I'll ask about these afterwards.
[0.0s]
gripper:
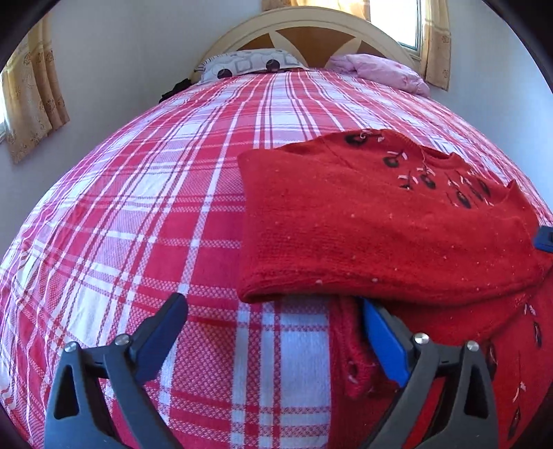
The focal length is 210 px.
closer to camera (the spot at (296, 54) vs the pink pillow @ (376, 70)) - The pink pillow @ (376, 70).
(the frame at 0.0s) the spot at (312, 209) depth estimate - 12.2 centimetres.
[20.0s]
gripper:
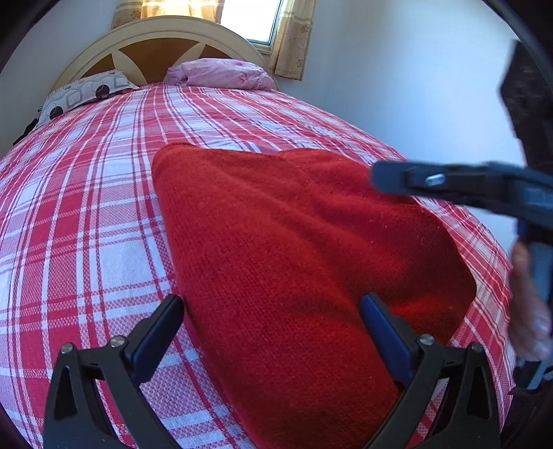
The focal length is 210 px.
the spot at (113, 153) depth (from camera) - 24.5 centimetres.
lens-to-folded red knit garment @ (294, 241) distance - 11.3 centimetres.
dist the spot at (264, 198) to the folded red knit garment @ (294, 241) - 4.5 centimetres.
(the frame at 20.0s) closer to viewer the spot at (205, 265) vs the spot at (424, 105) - The spot at (205, 265).
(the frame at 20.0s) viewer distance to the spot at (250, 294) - 8.9 centimetres.
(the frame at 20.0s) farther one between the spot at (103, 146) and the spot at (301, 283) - The spot at (103, 146).
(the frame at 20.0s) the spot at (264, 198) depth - 14.3 centimetres.
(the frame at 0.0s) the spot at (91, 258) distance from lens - 14.2 centimetres.
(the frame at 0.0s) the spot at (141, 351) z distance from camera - 6.1 centimetres.
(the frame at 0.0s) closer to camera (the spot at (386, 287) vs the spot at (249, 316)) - The spot at (386, 287).
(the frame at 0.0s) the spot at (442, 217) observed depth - 13.5 centimetres.
